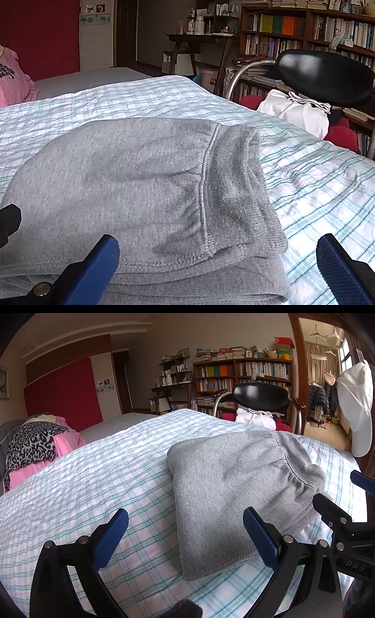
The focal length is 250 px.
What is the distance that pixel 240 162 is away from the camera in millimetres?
197

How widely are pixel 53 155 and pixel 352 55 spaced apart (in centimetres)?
192.6

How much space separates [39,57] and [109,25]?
124.5cm

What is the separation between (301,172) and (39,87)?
228.3 centimetres

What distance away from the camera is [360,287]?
2.18 inches

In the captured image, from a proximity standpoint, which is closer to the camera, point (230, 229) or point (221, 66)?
point (230, 229)

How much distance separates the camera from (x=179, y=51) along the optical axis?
11.328 ft

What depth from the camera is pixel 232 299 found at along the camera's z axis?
0.141 m

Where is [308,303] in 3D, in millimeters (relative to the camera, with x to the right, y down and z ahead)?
(85, 110, 139)

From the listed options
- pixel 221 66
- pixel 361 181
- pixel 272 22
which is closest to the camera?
pixel 361 181

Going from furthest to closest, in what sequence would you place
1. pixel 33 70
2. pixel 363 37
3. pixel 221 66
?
1. pixel 33 70
2. pixel 221 66
3. pixel 363 37

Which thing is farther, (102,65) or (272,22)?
(102,65)

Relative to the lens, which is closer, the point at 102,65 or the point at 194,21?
the point at 194,21

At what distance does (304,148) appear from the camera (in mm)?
359

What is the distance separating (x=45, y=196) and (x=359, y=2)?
2.044 meters

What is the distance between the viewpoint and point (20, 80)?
4.696 feet

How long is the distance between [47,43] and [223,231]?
3.613 meters

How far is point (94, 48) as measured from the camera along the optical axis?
3404 millimetres

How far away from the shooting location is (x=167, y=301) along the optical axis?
0.457 ft

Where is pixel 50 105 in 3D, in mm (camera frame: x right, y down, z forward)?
(-383, -134, 604)

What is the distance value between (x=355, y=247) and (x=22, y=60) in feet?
12.253

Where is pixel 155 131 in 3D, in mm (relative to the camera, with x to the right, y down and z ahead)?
(-35, -23, 272)

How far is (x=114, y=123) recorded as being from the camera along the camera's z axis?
271 millimetres
